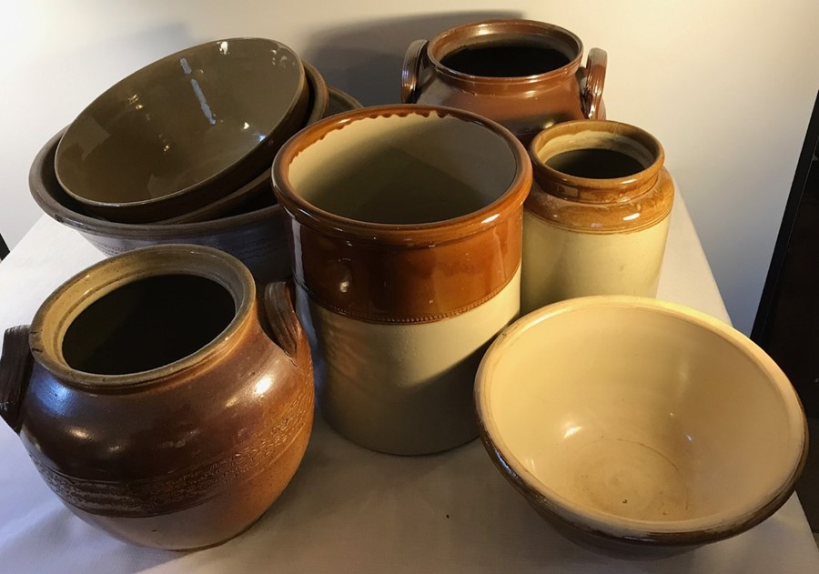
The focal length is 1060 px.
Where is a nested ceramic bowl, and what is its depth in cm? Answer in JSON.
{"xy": [217, 233], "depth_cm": 110.7}
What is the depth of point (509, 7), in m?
1.394
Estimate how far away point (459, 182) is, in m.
1.154
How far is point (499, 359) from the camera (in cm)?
105.5
